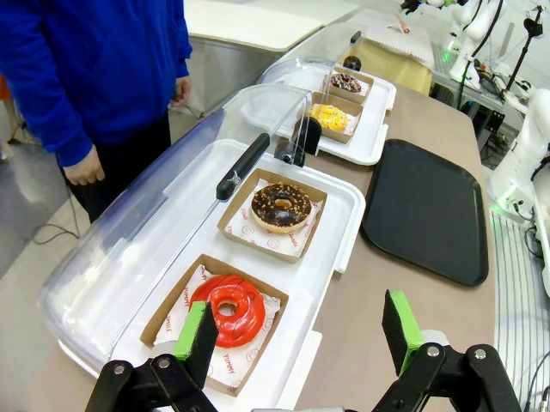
### How far off is the red donut at (228, 307) from whoever took this picture? (in centimetres) Roughly is fine. Number only.
37

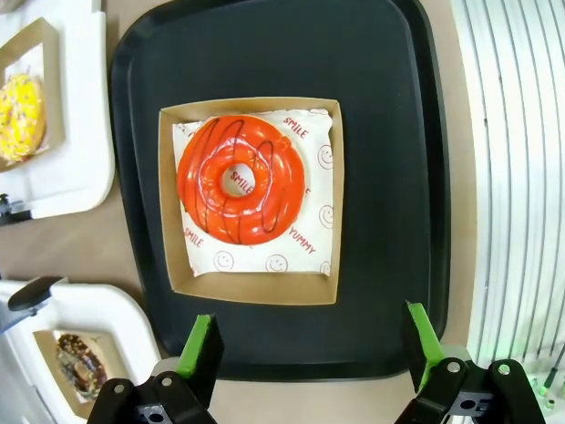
### How far off is the point at (178, 205) from whoever took this picture? (in centimetres) Roughly is fine. Number only.
26

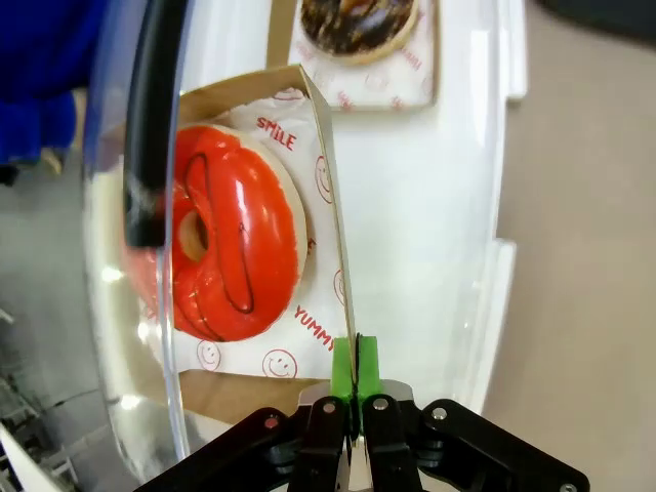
### How far off is the red donut at (232, 247) from whoever took this picture? (in centimetres) Roughly is fine. Number only.
12

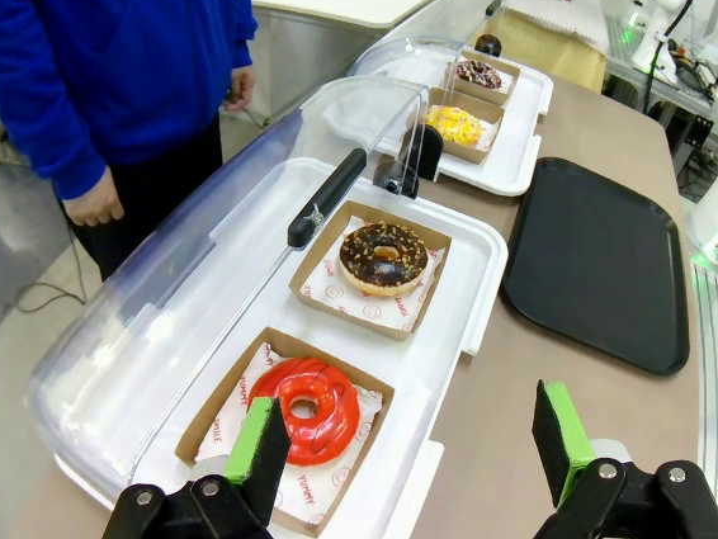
### How far off is the red donut at (305, 403) from whoever took this picture? (in centimetres) Roughly is fine. Number only.
37

